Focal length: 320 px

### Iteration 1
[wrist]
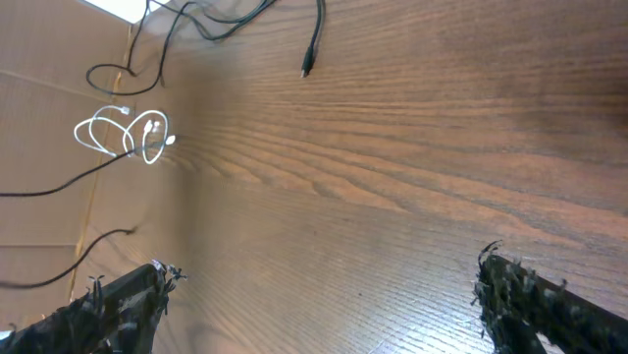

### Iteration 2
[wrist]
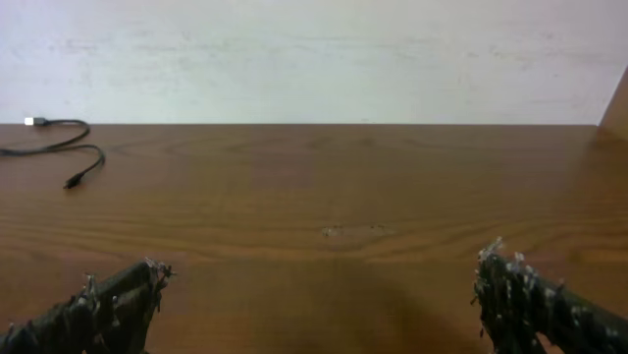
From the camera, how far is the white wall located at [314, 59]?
About 55.6cm.
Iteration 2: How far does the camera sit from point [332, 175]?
About 45.8cm.
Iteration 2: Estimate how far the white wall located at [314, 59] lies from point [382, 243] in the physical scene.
About 35.5cm.
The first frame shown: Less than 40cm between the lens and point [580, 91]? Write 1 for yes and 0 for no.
1
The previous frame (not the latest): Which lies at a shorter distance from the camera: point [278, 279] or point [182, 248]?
Point [278, 279].
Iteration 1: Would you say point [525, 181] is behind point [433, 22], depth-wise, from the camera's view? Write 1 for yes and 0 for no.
0
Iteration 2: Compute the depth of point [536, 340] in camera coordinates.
About 6.9cm.
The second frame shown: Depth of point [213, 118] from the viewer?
About 61.3cm.
